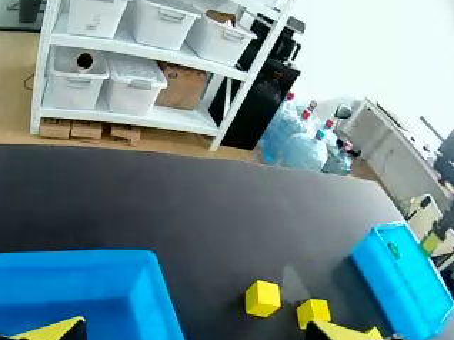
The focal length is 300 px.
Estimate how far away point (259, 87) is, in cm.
168.1
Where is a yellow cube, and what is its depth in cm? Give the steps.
Location: (261, 299)
Opposite edges: (244, 298), (280, 298)
Size in the image = 280 - 244 = 36 px
True size: about 4.2 cm
Distance = focal length * true size / size in the image = 300 * 4.2 / 36 = 35.0 cm
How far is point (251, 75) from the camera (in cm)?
152.3
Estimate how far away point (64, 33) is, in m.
1.085
